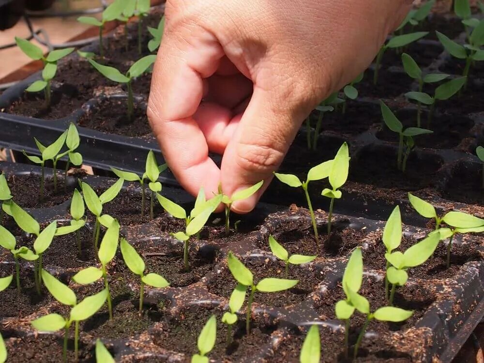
(1) Tell me if the thin green stem near x=249, y=310 is nearer to the camera than 30 centimeters. Write 1 for yes and 0 for no.
Solution: 0
(2) Find the real distance, not the image one, between the sprout near x=104, y=260 and the thin green stem near x=249, y=310. Give it in centimetres. Digits only.
Solution: 6.1
(3) closer one? point x=131, y=190 / point x=209, y=7
Solution: point x=209, y=7
(4) If I'm looking through this camera, how far away is the green seedling leaf near x=207, y=336 (centimetres)? Digits only.
Solution: 39.5
(5) Judge whether the sprout near x=104, y=260 lies more than 70 centimeters away from the camera. Write 1 for yes and 0 for no.
Solution: 0
